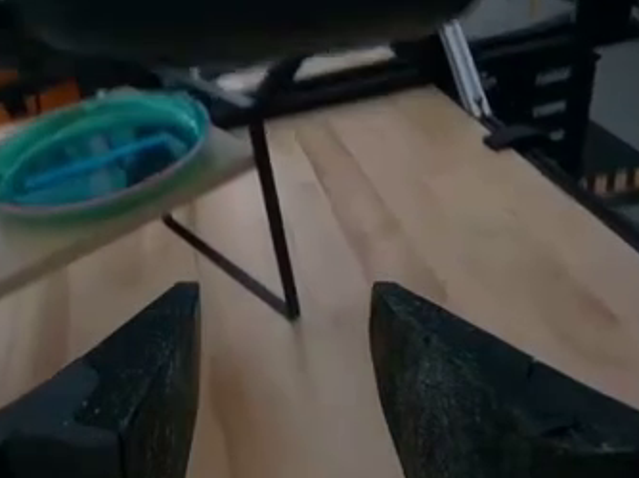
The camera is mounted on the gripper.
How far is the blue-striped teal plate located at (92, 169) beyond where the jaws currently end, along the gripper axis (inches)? 11.6 inches along the approach axis.
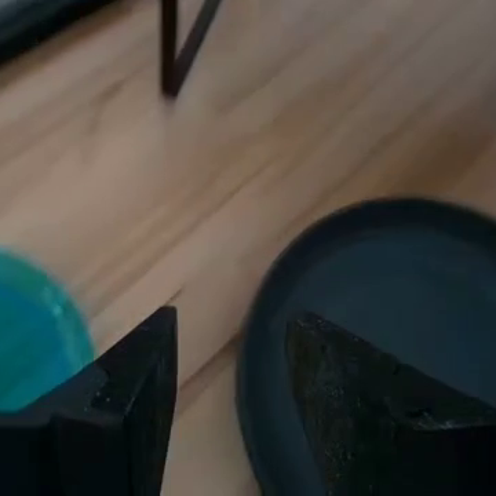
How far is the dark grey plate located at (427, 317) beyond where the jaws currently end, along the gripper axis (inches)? 4.6 inches along the approach axis.
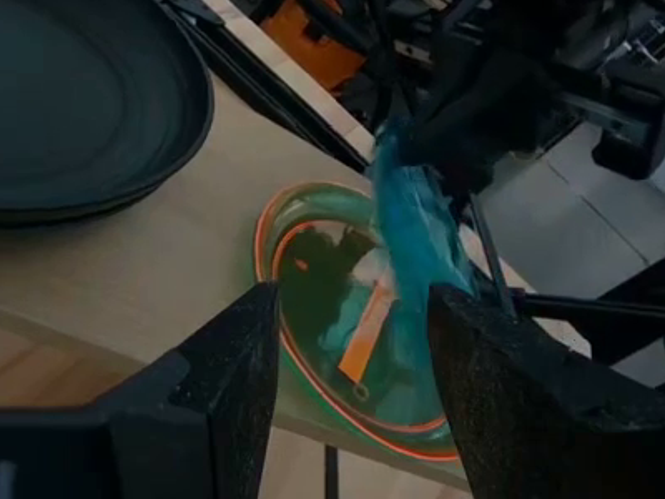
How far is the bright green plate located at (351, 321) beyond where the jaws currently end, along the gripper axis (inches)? 5.3 inches along the approach axis.
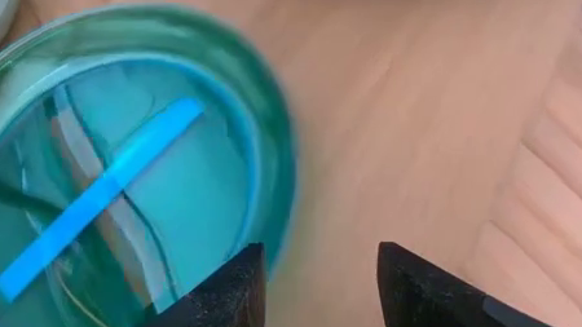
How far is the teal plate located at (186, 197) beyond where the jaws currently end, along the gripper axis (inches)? 2.0 inches along the approach axis.
